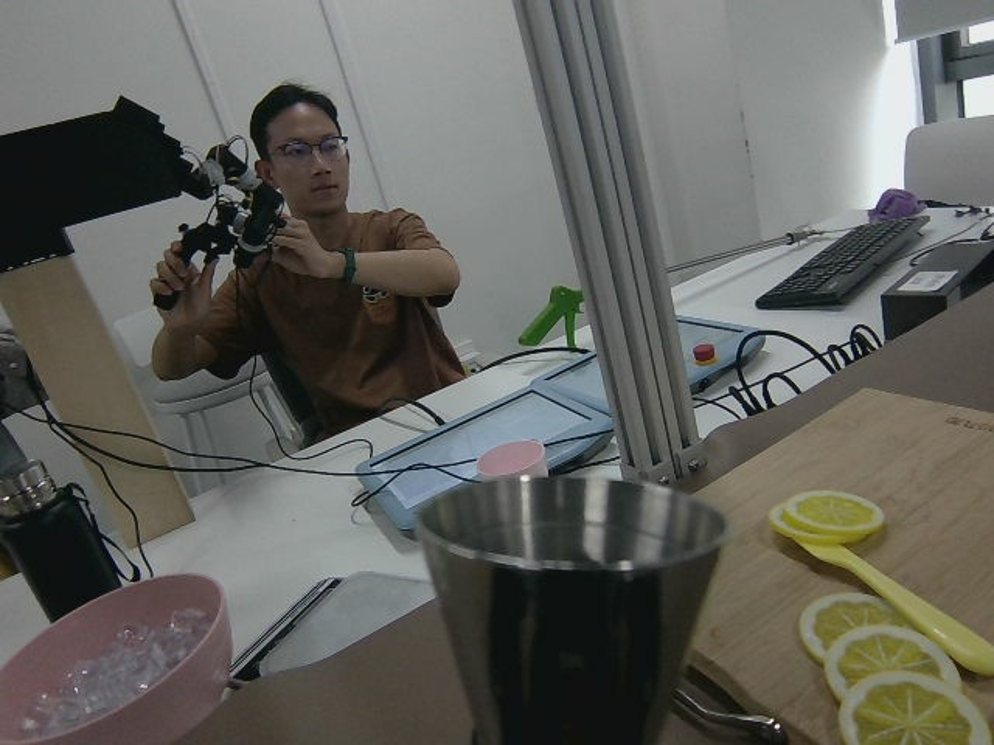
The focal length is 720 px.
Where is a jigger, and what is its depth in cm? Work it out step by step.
Pixel: (570, 581)
Edge pixels: (441, 610), (698, 610)
Size in the image = 698 − 441 = 257 px
Actual size ≈ 3.3 cm
Distance from the camera = focal length × actual size ÷ size in the image = 720 × 3.3 ÷ 257 = 9.2 cm
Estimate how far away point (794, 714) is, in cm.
34.4
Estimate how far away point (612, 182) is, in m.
0.510
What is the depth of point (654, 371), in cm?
56.0
